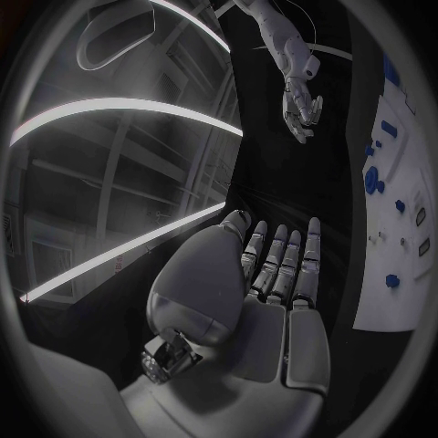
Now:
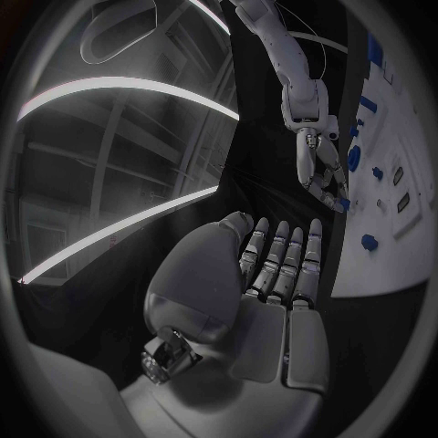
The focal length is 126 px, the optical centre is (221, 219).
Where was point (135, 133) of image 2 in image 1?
[140, 154]
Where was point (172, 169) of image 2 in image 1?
[178, 187]
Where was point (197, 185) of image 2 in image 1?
[203, 202]
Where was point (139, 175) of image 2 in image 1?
[144, 195]
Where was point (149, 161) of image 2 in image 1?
[154, 180]
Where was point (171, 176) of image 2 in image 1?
[176, 195]
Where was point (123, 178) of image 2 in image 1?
[129, 198]
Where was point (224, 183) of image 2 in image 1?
[230, 201]
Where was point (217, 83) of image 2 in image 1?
[218, 100]
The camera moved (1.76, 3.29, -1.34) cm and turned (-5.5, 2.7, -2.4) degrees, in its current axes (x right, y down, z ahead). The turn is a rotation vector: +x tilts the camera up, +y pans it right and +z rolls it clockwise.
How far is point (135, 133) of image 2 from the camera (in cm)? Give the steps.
Same point in image 1: (140, 154)
Lens distortion: too large to triangulate
Depth ~ 140.5 cm
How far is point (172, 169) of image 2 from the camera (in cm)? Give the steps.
Same point in image 1: (178, 187)
Lens distortion: too large to triangulate
Depth ~ 225.9 cm
